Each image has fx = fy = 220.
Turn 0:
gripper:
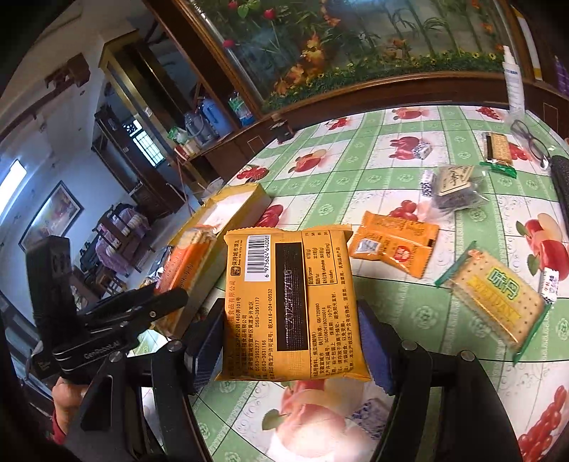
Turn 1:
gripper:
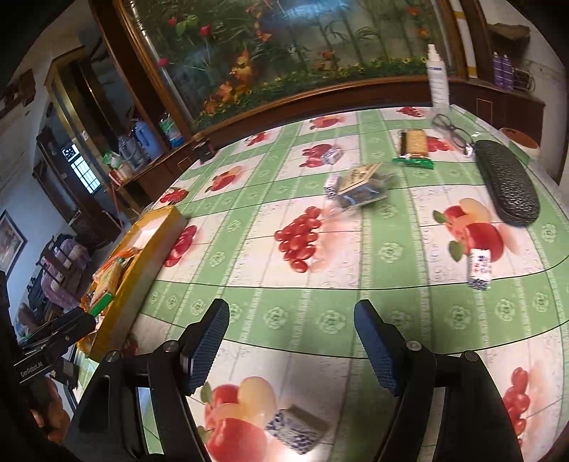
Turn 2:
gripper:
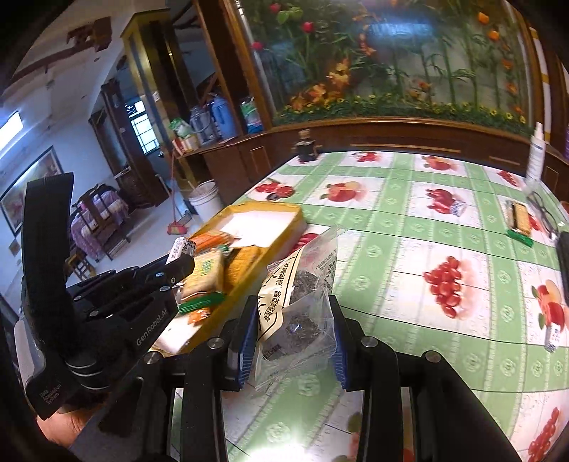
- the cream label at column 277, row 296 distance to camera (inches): 4.4
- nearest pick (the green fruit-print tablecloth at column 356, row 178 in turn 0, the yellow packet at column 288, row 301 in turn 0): yellow packet
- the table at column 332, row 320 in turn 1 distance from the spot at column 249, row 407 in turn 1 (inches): 3.9
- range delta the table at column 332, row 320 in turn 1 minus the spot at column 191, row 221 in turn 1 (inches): -8.0
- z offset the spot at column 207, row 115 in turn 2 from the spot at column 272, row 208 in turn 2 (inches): 41.0
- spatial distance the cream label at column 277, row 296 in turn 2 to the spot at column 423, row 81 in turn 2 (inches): 52.7
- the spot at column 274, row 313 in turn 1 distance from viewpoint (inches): 7.4
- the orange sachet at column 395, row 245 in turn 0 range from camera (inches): 7.6
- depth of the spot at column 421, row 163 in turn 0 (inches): 10.7
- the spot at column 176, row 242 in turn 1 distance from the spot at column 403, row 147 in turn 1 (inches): 15.3
